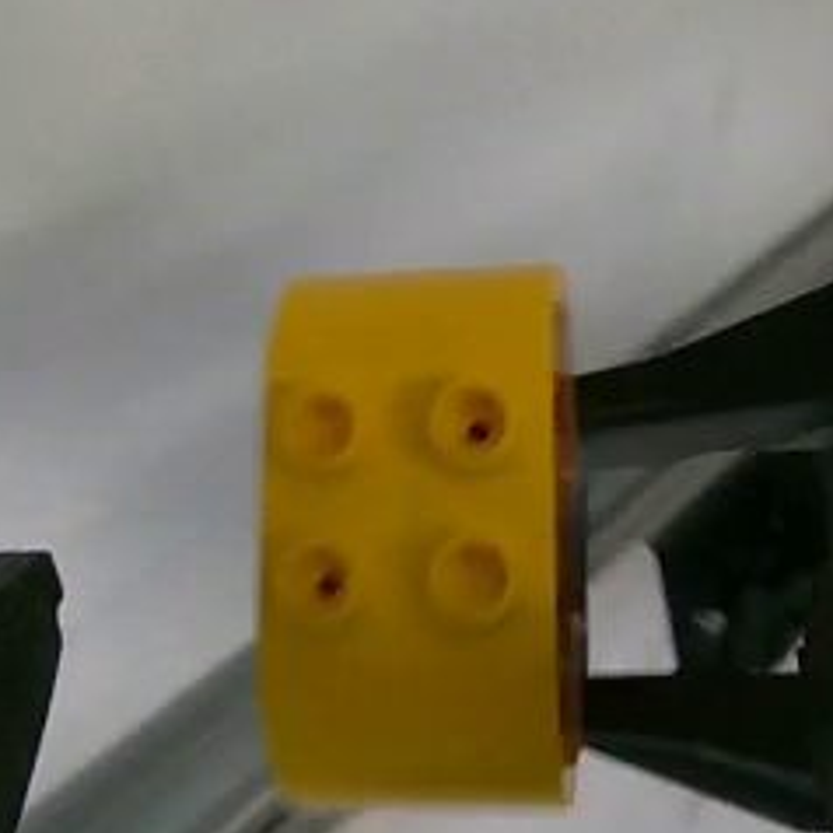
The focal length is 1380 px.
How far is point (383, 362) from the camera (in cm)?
15.2
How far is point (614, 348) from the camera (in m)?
0.508
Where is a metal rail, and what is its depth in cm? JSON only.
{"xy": [110, 827], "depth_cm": 35.1}
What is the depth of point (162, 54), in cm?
33.8
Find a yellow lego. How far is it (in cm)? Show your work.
Pixel: (414, 537)
Edges: (420, 274), (420, 803)
Apparent span = 803 − 274 = 529 px
Real span ≈ 5.9 cm
Distance = focal length × real span ÷ apparent span = 1380 × 5.9 ÷ 529 = 15.4 cm
